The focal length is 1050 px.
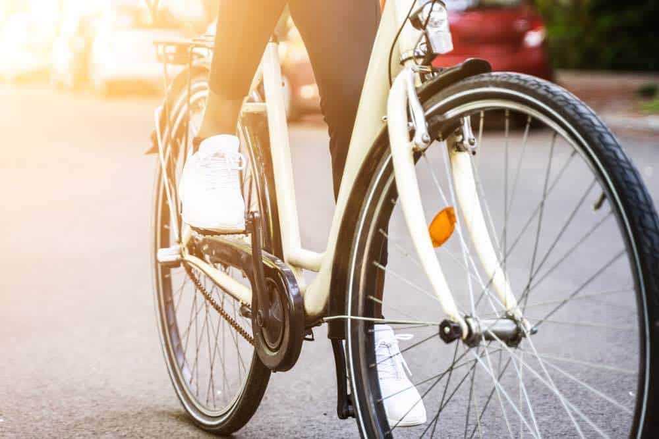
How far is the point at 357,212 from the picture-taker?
2.19 m

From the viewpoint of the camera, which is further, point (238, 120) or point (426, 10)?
point (238, 120)

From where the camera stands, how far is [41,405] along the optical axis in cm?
335

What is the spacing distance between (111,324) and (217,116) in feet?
6.22

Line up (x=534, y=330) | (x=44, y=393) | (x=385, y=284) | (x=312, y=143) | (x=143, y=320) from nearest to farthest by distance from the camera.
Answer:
1. (x=534, y=330)
2. (x=385, y=284)
3. (x=44, y=393)
4. (x=143, y=320)
5. (x=312, y=143)

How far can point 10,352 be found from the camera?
13.2ft

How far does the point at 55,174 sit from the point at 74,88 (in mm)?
12602

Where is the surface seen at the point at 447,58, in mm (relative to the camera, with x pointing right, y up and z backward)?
(1256, 1724, -11242)

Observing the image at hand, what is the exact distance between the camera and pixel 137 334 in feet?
14.2

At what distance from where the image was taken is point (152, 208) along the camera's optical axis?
3484 mm

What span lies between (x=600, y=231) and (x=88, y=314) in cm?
322

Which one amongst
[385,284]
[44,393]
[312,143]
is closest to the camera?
[385,284]

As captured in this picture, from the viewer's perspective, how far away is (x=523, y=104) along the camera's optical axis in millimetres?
1763

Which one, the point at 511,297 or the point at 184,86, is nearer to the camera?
the point at 511,297

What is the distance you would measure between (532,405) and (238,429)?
2.92ft

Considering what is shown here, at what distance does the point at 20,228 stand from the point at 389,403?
4.94m

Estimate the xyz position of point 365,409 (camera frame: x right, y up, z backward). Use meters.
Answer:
(0.08, -0.40, -2.24)

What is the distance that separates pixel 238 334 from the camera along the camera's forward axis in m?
3.21

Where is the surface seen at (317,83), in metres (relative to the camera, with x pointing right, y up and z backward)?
(-0.03, 0.34, -2.62)

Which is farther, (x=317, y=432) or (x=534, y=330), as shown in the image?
(x=317, y=432)

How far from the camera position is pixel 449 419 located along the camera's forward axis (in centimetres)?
303

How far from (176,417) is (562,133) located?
191 cm

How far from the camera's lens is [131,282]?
5.30 meters
